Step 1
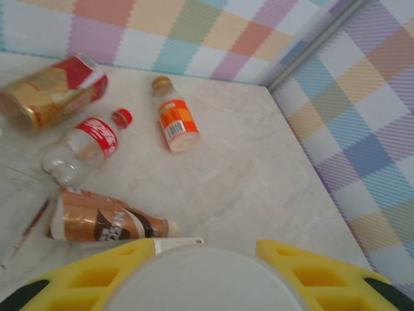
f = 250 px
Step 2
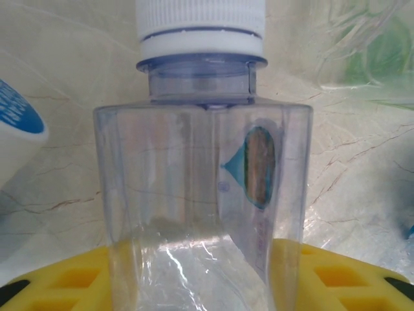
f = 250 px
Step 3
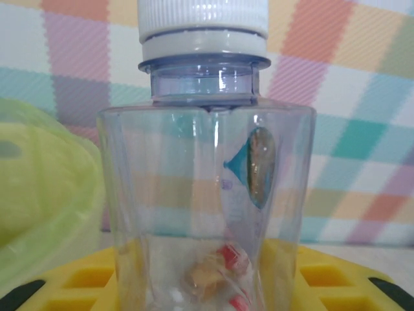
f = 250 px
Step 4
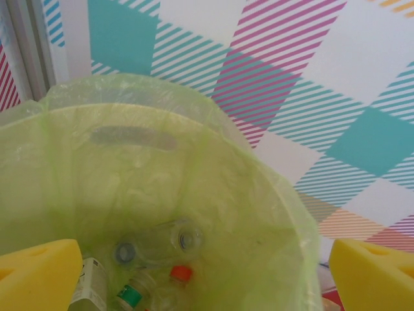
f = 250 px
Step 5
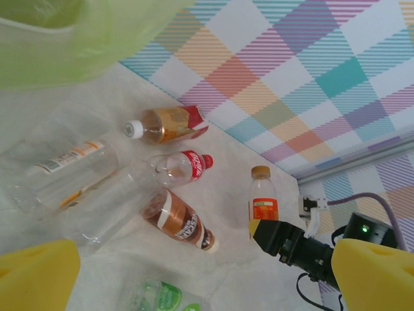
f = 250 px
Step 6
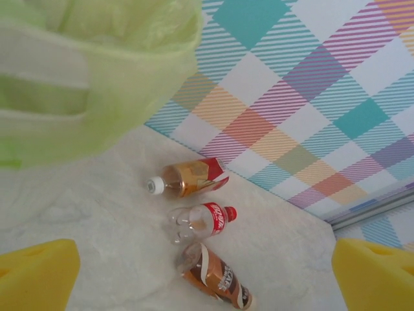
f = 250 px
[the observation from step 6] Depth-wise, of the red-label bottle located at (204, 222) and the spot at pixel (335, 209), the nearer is the red-label bottle located at (204, 222).
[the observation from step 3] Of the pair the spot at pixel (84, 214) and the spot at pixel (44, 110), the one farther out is the spot at pixel (44, 110).
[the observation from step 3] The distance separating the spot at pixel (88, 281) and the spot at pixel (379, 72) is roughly 0.52 metres.
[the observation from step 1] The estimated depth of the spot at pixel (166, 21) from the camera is 0.48 metres.
